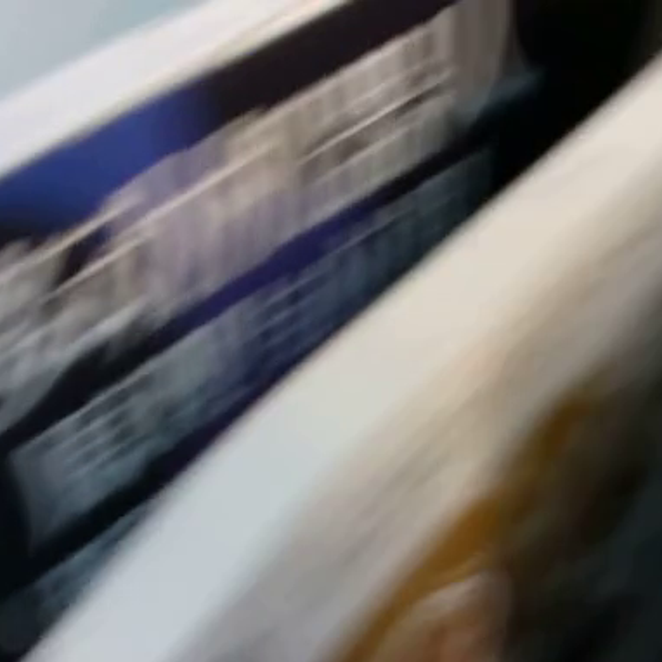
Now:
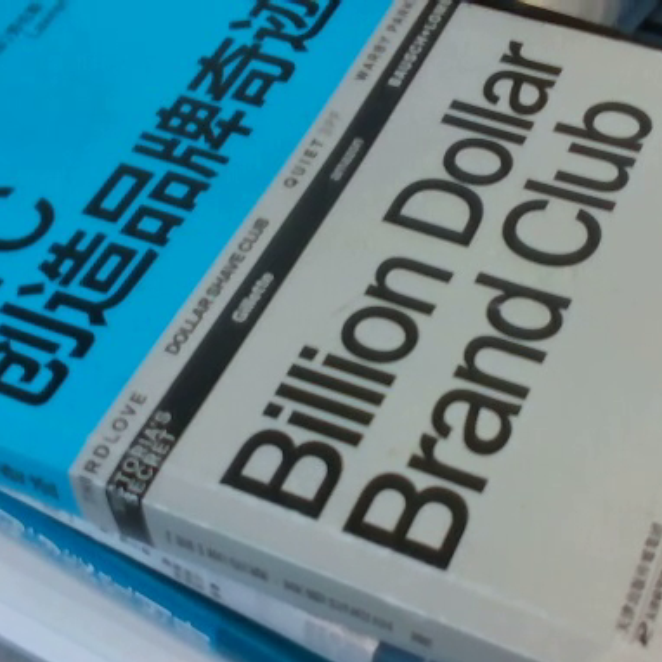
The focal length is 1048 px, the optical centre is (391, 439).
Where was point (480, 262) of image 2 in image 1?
out of view
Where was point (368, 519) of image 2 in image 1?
out of view
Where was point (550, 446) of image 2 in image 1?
out of view
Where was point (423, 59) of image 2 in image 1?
out of view
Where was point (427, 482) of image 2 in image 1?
out of view
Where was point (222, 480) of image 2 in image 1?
out of view
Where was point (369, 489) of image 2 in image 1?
out of view
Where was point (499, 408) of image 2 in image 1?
out of view
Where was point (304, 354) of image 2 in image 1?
out of view
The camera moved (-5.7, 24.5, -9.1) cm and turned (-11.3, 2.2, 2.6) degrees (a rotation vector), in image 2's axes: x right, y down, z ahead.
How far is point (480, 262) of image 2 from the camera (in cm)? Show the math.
Same point in image 1: out of view, so can't triangulate
Estimated depth ≈ 23.9 cm
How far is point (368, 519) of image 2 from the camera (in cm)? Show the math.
Same point in image 1: out of view, so can't triangulate
Estimated depth ≈ 20.4 cm
